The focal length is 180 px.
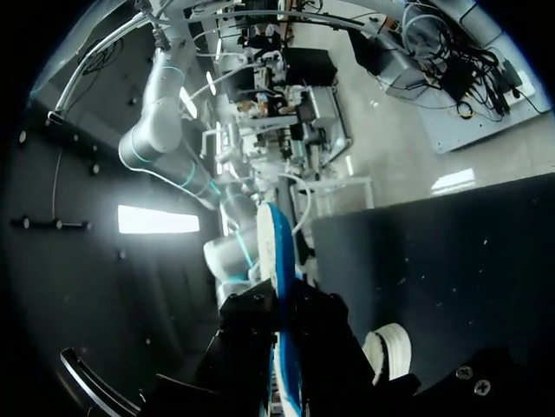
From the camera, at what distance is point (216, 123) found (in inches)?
188.28

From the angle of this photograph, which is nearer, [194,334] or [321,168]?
[321,168]

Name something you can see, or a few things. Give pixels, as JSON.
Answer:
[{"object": "insole", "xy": [274, 260]}]

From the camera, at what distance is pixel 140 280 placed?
213.5 cm

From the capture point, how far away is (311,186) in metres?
1.39

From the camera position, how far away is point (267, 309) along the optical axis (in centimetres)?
7.5

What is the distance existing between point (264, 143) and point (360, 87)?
273.7 cm

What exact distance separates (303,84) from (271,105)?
1.967 feet

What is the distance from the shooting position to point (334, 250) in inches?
20.19

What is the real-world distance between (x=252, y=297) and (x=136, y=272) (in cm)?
316.5

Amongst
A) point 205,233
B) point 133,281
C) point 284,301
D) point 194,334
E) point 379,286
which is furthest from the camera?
point 205,233

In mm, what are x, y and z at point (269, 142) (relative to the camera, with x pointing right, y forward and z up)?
(-286, 3732, 1529)

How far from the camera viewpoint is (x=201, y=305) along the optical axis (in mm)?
4012

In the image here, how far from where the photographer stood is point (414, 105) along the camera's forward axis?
0.70 meters

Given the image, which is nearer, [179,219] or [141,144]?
[141,144]

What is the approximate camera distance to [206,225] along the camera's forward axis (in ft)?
15.67

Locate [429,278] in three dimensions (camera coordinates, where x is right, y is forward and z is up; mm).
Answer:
(175, 156, -78)

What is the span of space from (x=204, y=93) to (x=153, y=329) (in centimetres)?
575.9
